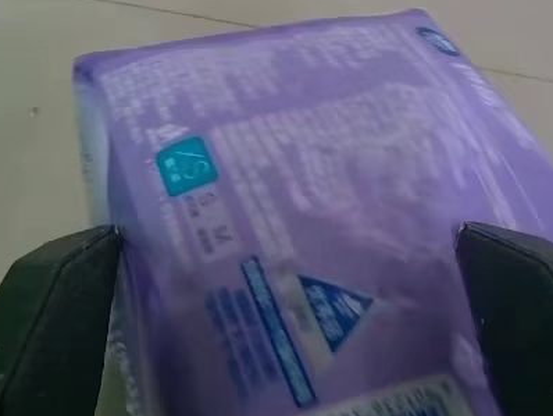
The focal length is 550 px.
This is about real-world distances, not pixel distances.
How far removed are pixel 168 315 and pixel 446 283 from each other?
0.161 ft

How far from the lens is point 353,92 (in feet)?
0.40

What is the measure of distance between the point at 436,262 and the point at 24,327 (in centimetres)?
7.0

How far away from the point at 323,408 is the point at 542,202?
6.5 cm

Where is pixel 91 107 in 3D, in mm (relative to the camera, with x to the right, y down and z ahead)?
(-41, -22, 118)

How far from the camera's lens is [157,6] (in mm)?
263

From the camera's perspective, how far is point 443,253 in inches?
4.00

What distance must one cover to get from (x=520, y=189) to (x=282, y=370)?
6.4 centimetres

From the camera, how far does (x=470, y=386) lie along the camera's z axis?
0.288ft

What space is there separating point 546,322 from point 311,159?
5.2cm

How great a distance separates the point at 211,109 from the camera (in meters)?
0.12

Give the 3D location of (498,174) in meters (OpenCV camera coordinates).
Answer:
(0.046, -0.007, 0.116)

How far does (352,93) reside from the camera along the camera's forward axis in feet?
0.40

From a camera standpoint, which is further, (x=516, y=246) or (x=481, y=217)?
(x=481, y=217)

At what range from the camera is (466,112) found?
0.411 feet

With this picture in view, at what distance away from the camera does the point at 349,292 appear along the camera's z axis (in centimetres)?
9.5

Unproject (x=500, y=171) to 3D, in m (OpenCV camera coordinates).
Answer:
(0.047, -0.008, 0.117)

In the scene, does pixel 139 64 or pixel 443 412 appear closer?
pixel 443 412

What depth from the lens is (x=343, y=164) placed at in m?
0.11
